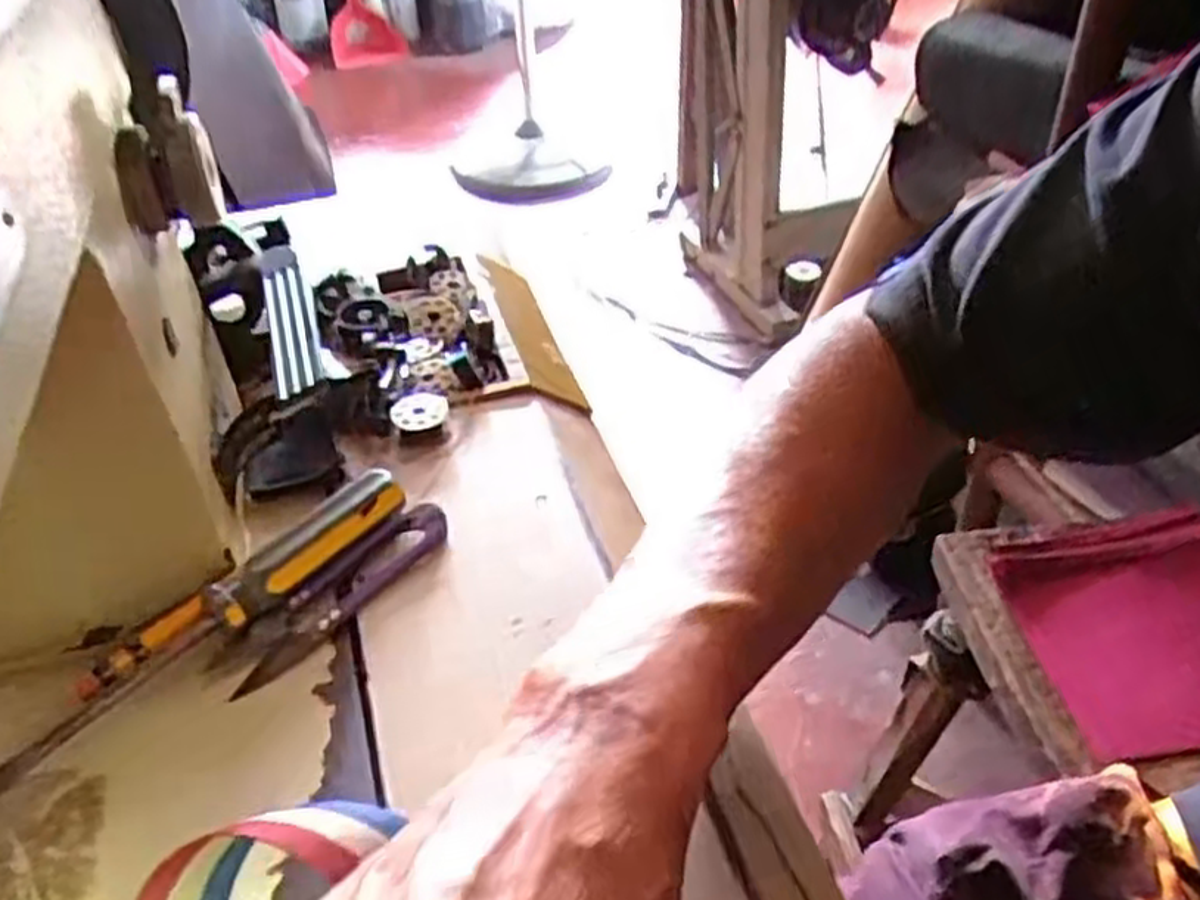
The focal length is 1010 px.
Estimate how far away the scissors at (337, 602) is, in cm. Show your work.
Edges: (228, 700), (448, 522)
Physical size across the line of sight ≈ 10.5 cm
Size in pixels = sqrt((448 - 228)^2 + (700 - 522)^2) = 283 px
Depth = focal length * physical size / size in pixels = 1010 * 10.5 / 283 = 37.5 cm
